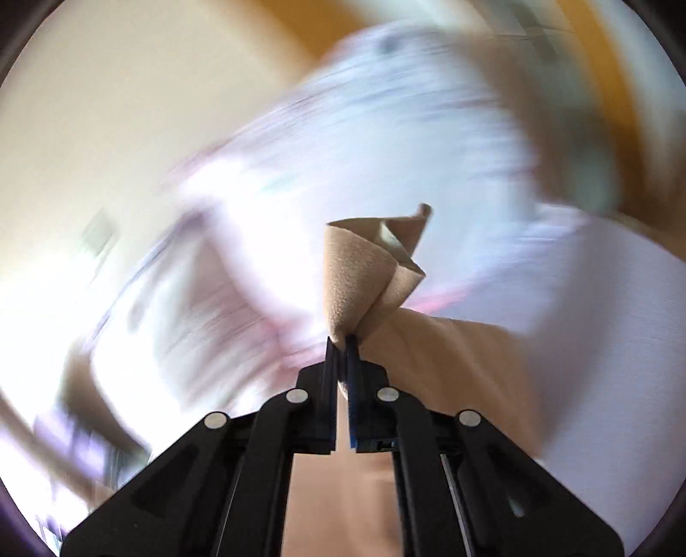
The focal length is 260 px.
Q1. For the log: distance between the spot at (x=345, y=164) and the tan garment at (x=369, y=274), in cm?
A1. 21.2 cm

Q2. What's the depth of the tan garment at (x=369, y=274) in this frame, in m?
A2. 0.108 m

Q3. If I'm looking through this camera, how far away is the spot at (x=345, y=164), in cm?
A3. 27.7 cm

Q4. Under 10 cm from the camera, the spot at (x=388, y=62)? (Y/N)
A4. N

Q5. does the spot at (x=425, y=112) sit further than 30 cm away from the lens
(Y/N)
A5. N

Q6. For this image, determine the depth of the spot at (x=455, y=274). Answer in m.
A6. 0.353 m

